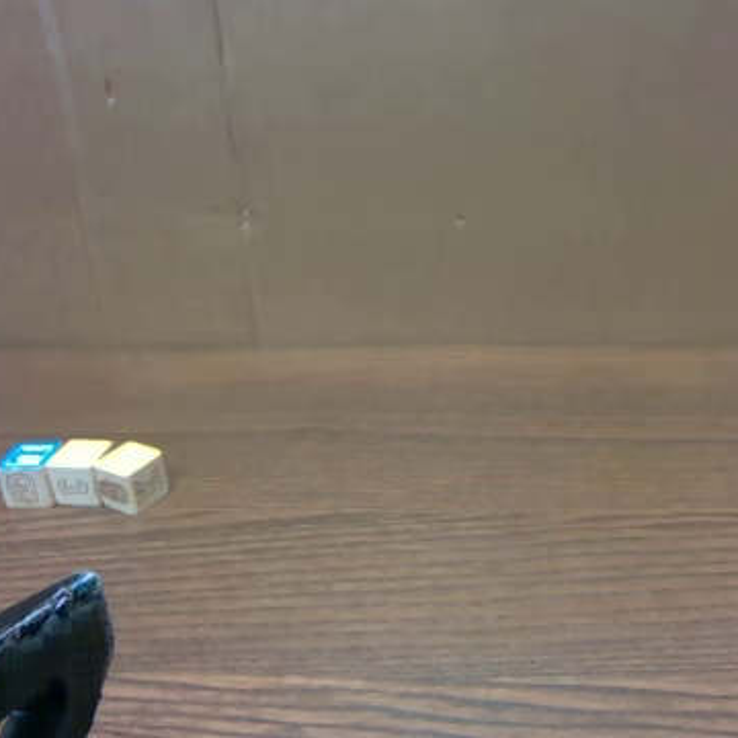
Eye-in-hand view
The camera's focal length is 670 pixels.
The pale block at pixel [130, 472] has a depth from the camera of 39.7 cm.
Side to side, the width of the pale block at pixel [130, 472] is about 4.2 cm.
